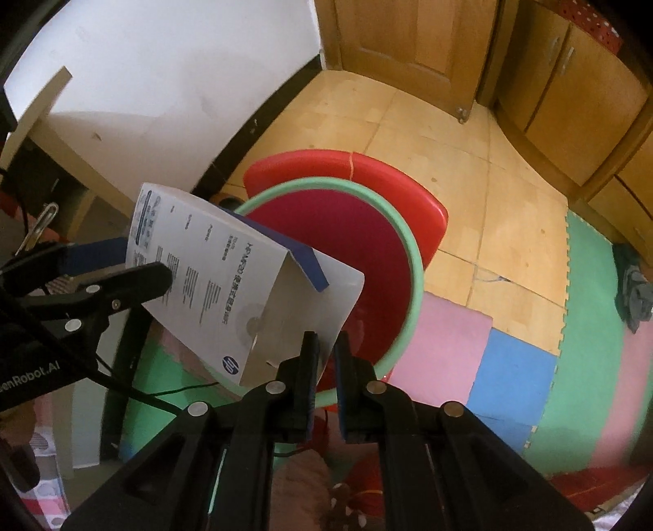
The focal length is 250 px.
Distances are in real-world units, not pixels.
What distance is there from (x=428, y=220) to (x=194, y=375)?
80.9cm

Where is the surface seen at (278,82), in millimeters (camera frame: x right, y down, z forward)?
(-229, -899, 911)

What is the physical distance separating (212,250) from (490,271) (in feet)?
2.674

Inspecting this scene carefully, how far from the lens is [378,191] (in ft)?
0.927

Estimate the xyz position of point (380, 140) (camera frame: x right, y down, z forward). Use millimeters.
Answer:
(216, -538, 894)

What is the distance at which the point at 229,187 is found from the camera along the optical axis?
3.000 ft

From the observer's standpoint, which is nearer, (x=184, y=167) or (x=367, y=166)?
(x=367, y=166)

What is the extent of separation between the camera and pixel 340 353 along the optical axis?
99 mm

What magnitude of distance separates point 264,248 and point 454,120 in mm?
1223

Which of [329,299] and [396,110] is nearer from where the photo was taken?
[329,299]

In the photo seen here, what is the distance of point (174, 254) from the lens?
0.114 meters

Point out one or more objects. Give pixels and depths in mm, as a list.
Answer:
- round red green-rimmed plastic bin (359,244): 342 mm

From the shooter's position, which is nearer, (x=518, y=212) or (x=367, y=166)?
(x=367, y=166)

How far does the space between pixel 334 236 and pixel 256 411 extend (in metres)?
0.304

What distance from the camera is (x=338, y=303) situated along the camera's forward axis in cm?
10.5

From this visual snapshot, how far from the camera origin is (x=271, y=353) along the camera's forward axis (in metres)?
0.112

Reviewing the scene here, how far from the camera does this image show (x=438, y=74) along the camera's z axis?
0.768 metres

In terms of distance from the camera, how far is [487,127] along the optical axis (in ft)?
2.843
